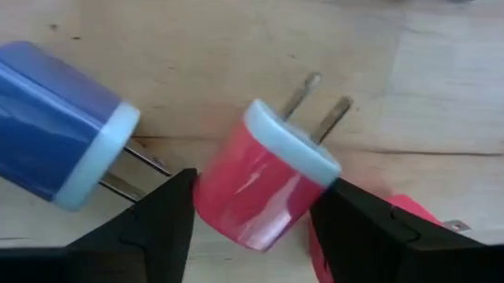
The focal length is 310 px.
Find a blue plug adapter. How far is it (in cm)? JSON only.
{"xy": [24, 121], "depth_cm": 6.4}
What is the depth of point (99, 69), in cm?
8.9
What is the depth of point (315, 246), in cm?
11.9
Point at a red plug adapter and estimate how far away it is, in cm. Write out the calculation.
Location: (258, 191)
Edges: (235, 127), (319, 193)
Span in the image = √((319 - 235)² + (193 - 127)²) = 107 px
Real span ≈ 3.0 cm
Depth = focal length · real span / span in the image = 310 · 3.0 / 107 = 8.7 cm
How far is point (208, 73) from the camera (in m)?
0.09
